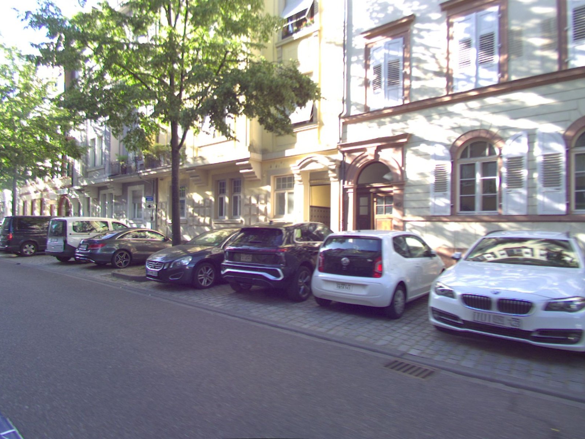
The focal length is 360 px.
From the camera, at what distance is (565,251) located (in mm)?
6471

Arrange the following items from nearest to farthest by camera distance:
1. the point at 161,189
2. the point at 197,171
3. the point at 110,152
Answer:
the point at 197,171 → the point at 161,189 → the point at 110,152

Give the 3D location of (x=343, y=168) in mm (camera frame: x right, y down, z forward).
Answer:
(1848, -1795, 13361)

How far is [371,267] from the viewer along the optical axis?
20.1 ft

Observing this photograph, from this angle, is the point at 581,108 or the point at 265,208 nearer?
the point at 581,108

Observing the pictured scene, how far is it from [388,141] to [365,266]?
7.21m

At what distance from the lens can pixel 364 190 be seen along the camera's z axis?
13.1 meters

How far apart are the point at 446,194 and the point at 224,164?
968 centimetres

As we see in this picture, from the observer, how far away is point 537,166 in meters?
9.92

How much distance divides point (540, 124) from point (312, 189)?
7698 millimetres

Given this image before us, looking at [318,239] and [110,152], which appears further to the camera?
[110,152]

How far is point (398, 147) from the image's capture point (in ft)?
39.7

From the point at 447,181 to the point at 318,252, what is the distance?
245 inches

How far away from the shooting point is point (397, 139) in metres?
12.0

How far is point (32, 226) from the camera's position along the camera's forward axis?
16909 millimetres

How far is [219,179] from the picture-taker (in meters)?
17.9

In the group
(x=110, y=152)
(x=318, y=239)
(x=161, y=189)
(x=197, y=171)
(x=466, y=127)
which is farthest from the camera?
(x=110, y=152)

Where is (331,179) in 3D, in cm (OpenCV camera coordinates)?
(142, -145, 1364)

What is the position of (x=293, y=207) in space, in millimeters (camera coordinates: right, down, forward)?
(20, -509, 15446)

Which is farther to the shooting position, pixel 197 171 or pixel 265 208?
pixel 197 171

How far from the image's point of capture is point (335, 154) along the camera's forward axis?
13.6m

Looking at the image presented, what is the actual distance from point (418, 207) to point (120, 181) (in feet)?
61.3

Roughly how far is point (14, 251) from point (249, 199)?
37.7 ft
